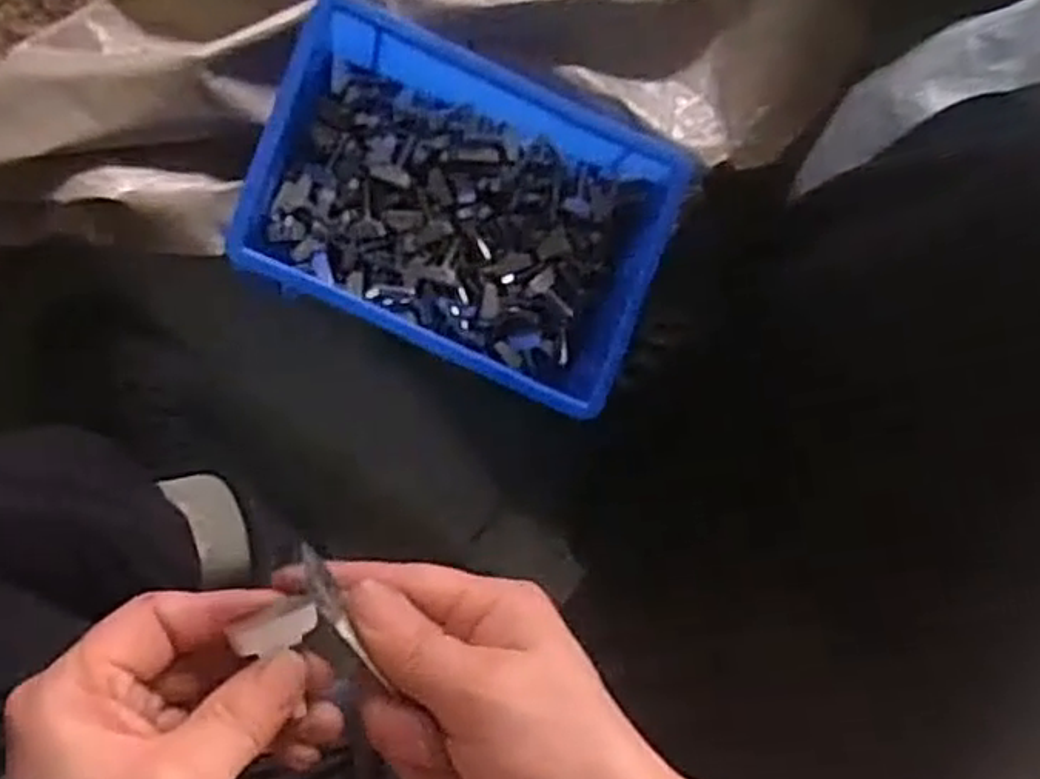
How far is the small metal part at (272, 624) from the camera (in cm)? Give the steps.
Opposite edges: (235, 653), (316, 605)
Physical span ≈ 2.7 cm
Span in the image = √((316 - 235)² + (653 - 605)²) = 94 px
Focal length ≈ 990 px
Depth = focal length · physical span / span in the image = 990 · 2.7 / 94 = 28.4 cm
